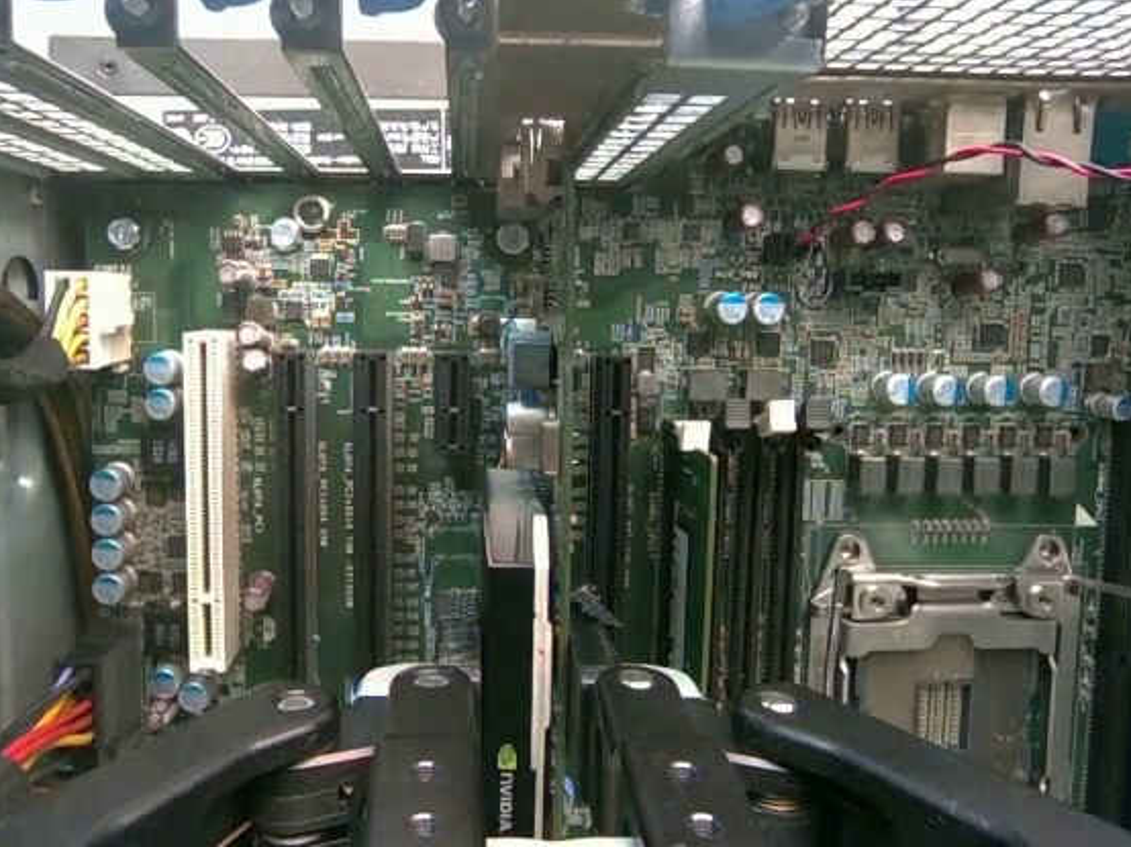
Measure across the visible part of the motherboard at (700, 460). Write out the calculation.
Actual size ~ 27.4 cm
Edges: (94, 412), (1108, 493)
Size in the image = sqrt((1108 - 94)**2 + (493 - 412)**2) = 1017 px
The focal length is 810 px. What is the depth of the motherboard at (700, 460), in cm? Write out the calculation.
Distance = focal length * actual size / size in the image = 810 * 27.4 / 1017 = 21.8 cm
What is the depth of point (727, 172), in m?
0.207
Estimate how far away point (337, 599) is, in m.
0.214
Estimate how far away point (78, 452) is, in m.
0.205
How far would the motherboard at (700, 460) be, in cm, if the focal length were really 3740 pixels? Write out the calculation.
Distance = focal length * actual size / size in the image = 3740 * 27.4 / 1017 = 100.8 cm
